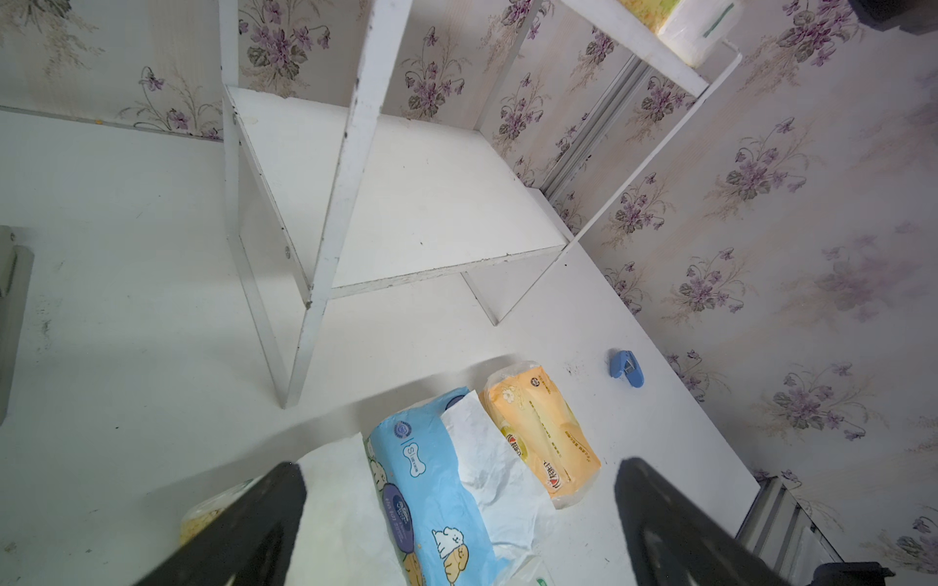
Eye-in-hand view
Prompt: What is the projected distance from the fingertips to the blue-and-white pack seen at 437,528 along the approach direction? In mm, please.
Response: Approximately 81 mm

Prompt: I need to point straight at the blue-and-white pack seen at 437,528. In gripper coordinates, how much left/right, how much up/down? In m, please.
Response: Left 0.019 m / down 0.171 m

